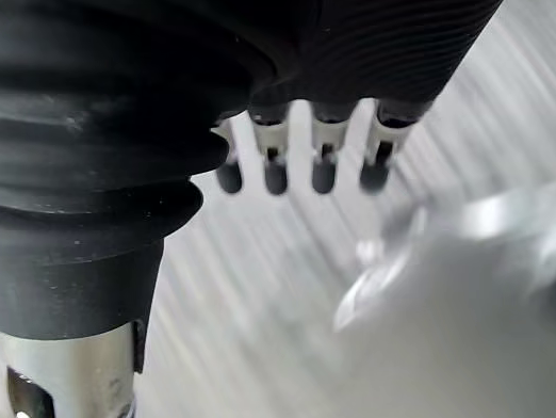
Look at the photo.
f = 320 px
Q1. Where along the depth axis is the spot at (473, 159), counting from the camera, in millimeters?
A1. 533 millimeters.

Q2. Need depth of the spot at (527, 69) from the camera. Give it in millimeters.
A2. 497 millimeters.

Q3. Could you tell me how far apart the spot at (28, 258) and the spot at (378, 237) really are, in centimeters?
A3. 57.1 centimeters.

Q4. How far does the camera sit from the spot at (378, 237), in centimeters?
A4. 58.5 centimeters.

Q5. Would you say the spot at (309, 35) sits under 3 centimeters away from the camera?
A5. No.

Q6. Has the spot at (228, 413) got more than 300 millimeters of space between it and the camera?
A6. Yes.

